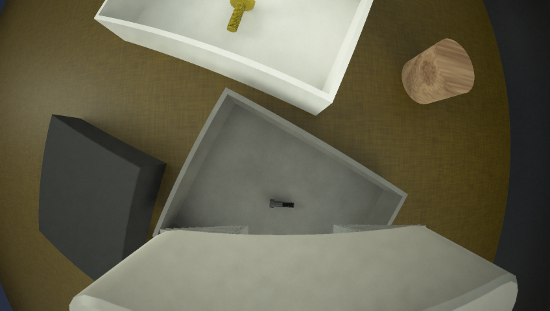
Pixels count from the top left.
1. Judging from the image, how far is the cylinder at x=438, y=73 from the tray at x=276, y=169 in centimetres? A rough figure will do. Number only.
16
2. Going by depth from the camera, is the spot at pixel x=178, y=17 the nearer one relative to the box at x=95, y=195? Return a boolean.
False
3. i need the depth for the tray at x=276, y=169
In centimetres, please. A rough figure will do. Number only.
20
